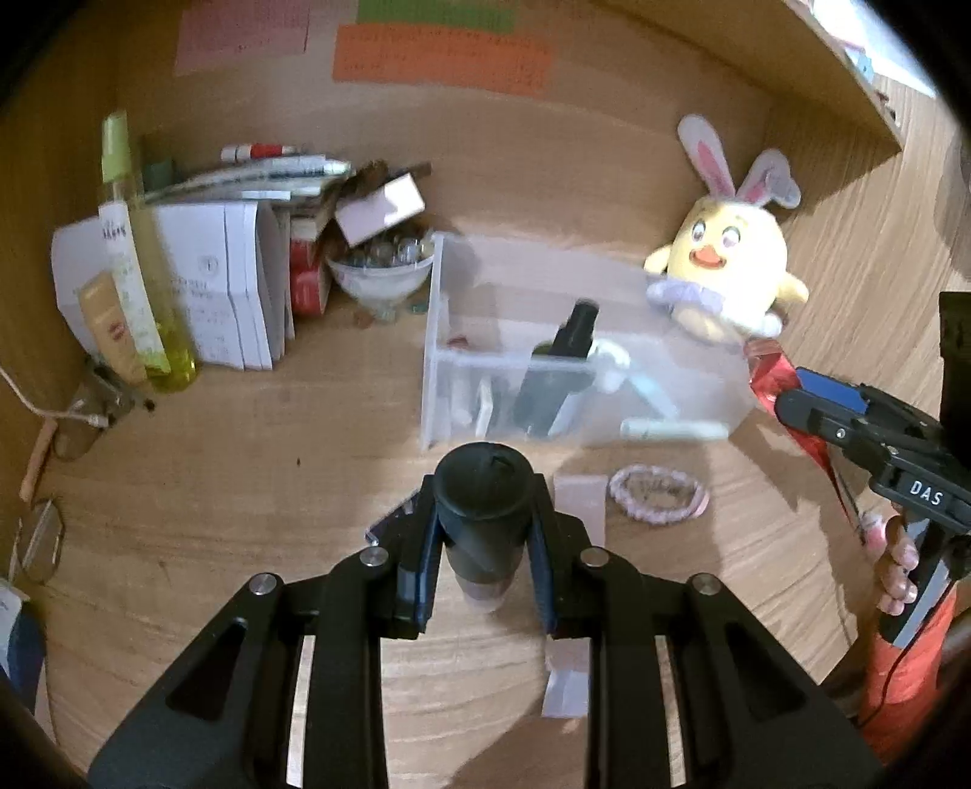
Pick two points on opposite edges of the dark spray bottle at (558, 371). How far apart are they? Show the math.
Physical size ≈ 7.1 cm
Opposite edges: (514, 423), (593, 331)
Size in the image = √((593 − 514)² + (423 − 331)²) = 121 px
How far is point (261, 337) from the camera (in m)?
0.231
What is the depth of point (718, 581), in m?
0.063
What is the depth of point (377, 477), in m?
0.209
